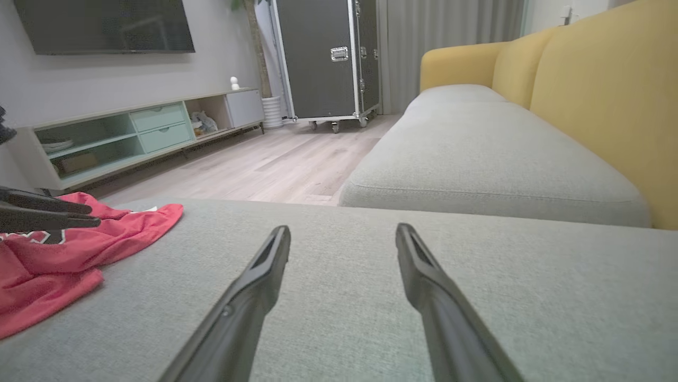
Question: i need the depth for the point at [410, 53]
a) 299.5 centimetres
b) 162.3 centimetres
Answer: a

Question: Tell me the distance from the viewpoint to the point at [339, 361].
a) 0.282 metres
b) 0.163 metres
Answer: b

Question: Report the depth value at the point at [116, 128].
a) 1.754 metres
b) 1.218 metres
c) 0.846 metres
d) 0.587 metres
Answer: a

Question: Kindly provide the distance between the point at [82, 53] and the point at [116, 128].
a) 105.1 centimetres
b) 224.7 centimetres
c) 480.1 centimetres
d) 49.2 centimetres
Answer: d

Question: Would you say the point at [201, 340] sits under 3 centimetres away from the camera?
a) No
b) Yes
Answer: a

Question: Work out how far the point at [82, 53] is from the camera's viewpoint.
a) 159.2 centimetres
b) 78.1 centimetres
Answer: a

